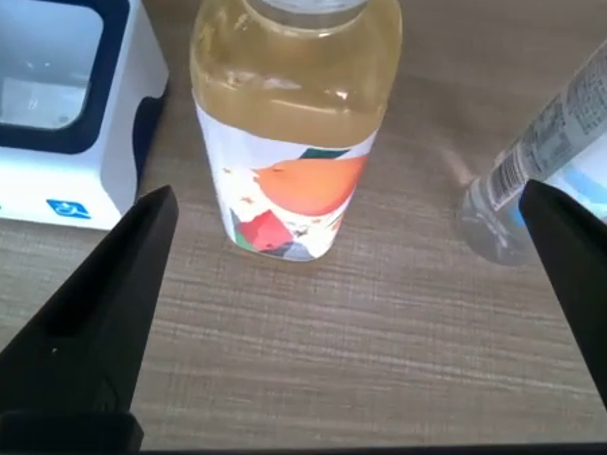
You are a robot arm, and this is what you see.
> At what distance from the camera does the spot at pixel [388, 251] appear, in cm?
24 cm
> Answer this for the image: the spot at pixel [417, 370] closer to the camera than the spot at pixel [146, 212]? Reply YES or NO.
NO
> From the camera, how far is the spot at pixel [86, 197], in cm?
20 cm
> What's the depth of the spot at pixel [497, 147] in this frame, in cm?
28 cm
> How far off is the spot at pixel [62, 8] from whoever took this picture, in cm?
21 cm
> What's the distance from my viewpoint to the spot at pixel [57, 89], in cm?
20 cm
> Tell me the distance between the spot at pixel [62, 8] and the spot at pixel [86, 197]. Use cm.
9 cm
